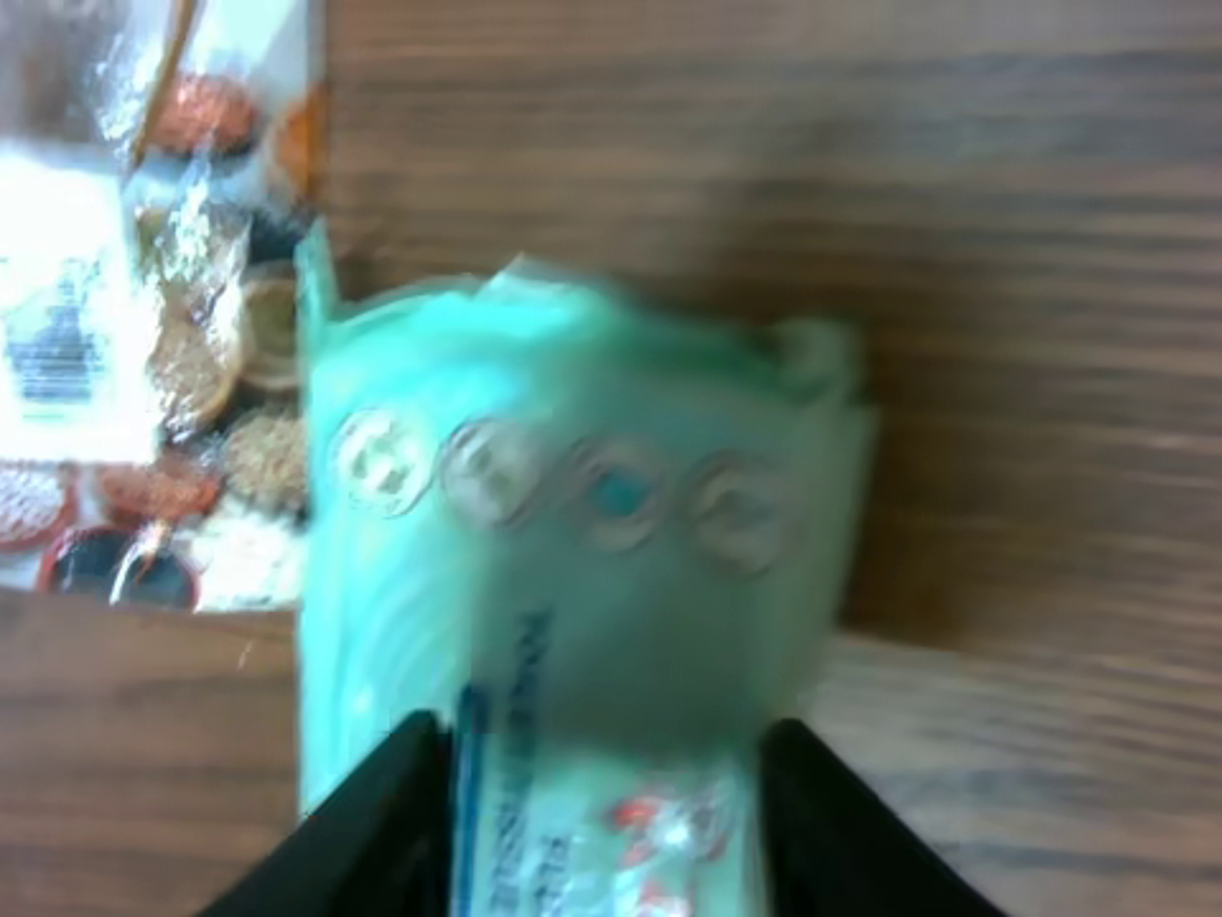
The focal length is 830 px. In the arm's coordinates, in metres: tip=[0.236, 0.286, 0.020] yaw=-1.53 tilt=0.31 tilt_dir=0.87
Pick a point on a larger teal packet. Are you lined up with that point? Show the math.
Larger teal packet: pixel (586, 434)
Where the gripper would land: (625, 758)
Error right in the image ≈ -0.004 m
Error up in the image ≈ 0.038 m
Image right, in the arm's axes = (cos(yaw), sin(yaw)) = (cos(-1.53), sin(-1.53)) = (0.041, -0.999)
Image up, in the arm's axes = (-sin(yaw), cos(yaw)) = (0.999, 0.041)
Move = error right × image right + error up × image up = -0.004 × (0.041, -0.999) + 0.038 × (0.999, 0.041) = (0.038, 0.006) m
Target = tip + move = (0.236, 0.286) + (0.038, 0.006) = (0.274, 0.292) m
Distance to move = √(0.038² + 0.006²) = 0.038 m
Lined up (within 0.02 m)? 0.038 ≥ 0.02, so no
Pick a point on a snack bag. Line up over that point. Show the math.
Snack bag: pixel (204, 411)
Where the gripper would land: (625, 758)
Error right in the image ≈ -0.067 m
Error up in the image ≈ 0.035 m
Image right, in the arm's axes = (cos(yaw), sin(yaw)) = (cos(-1.53), sin(-1.53)) = (0.041, -0.999)
Image up, in the arm's axes = (-sin(yaw), cos(yaw)) = (0.999, 0.041)
Move = error right × image right + error up × image up = -0.067 × (0.041, -0.999) + 0.035 × (0.999, 0.041) = (0.032, 0.068) m
Target = tip + move = (0.236, 0.286) + (0.032, 0.068) = (0.268, 0.354) m
Distance to move = √(0.032² + 0.068²) = 0.075 m
Already lined up (within 0.02 m)? 0.075 ≥ 0.02, so no
